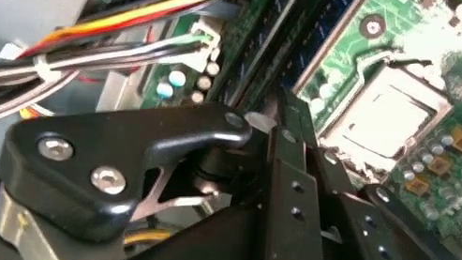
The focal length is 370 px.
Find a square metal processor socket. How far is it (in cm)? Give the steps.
Location: (383, 117)
Opposite edges: (347, 155), (422, 79)
Size in the image = sqrt((422 - 347)^2 + (155 - 79)^2) = 107 px
Physical size ≈ 5.6 cm
Distance from the camera = focal length * physical size / size in the image = 370 * 5.6 / 107 = 19.4 cm
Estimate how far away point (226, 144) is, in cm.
11.1
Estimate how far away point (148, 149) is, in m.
0.088
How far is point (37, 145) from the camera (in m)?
0.073
